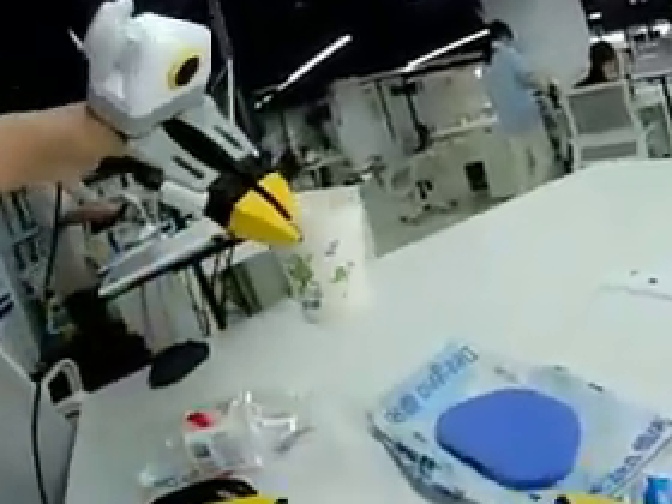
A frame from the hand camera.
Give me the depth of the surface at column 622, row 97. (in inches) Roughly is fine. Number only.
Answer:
99
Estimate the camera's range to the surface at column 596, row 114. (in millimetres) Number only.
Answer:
2704
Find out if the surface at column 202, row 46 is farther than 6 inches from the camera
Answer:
Yes.
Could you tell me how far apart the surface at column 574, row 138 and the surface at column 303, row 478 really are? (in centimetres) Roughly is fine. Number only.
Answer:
310
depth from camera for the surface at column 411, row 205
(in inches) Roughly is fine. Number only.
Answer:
194
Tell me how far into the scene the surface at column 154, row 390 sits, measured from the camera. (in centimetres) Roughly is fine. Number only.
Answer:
63
